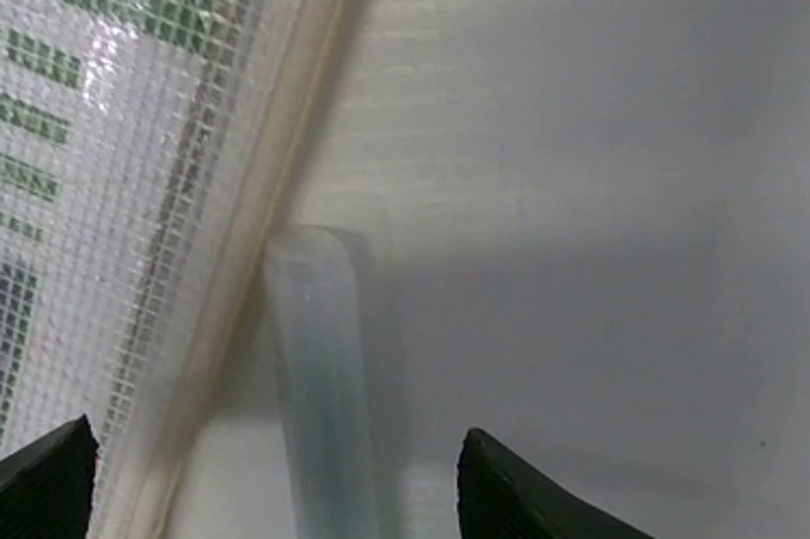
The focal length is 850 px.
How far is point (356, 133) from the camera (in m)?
0.15
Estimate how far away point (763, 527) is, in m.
0.16
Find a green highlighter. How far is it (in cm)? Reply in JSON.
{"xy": [310, 273], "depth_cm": 14.6}
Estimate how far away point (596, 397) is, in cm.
15.8
